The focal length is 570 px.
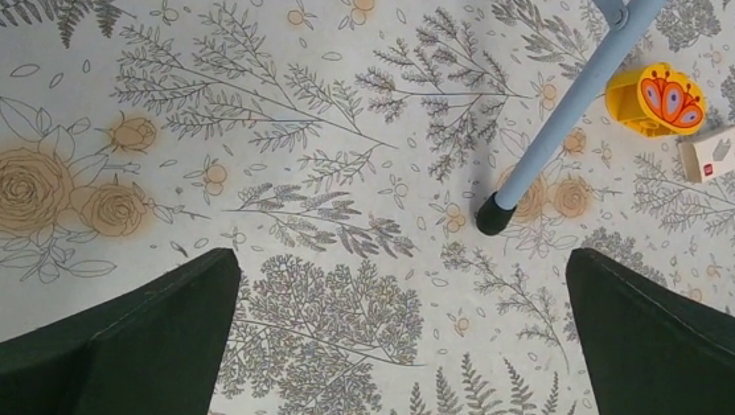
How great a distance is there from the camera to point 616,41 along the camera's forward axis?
0.799ft

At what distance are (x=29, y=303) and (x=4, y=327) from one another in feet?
0.048

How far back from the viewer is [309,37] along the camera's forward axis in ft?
1.060

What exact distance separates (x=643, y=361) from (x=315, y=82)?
0.848ft

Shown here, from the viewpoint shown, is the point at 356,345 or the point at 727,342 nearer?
the point at 727,342

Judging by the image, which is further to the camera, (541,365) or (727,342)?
(541,365)

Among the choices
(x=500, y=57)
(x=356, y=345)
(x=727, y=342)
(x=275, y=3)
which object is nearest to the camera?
(x=727, y=342)

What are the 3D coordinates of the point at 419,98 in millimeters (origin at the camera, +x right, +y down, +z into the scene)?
(33, -67, 345)

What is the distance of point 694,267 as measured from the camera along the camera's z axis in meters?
0.420

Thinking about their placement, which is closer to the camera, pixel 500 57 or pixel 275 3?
pixel 275 3

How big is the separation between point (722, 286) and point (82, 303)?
443 millimetres

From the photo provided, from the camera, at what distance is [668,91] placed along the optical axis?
1.200 feet

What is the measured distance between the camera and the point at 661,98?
364mm

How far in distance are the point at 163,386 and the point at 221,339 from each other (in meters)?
0.033

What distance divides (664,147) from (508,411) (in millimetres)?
224

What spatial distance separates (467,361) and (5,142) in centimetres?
28.0

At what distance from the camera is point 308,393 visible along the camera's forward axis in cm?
33.2

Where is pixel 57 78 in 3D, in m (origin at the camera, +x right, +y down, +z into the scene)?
(-0.151, -0.063, 0.287)

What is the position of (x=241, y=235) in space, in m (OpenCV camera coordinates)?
(-0.068, 0.015, 0.316)

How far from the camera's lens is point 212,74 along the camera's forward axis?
1.011 feet

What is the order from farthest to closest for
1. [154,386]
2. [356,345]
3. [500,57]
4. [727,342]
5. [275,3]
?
[500,57] > [356,345] > [275,3] > [154,386] > [727,342]

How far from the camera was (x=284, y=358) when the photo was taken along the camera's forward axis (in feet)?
1.073

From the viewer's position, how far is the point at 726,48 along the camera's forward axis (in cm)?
42.4
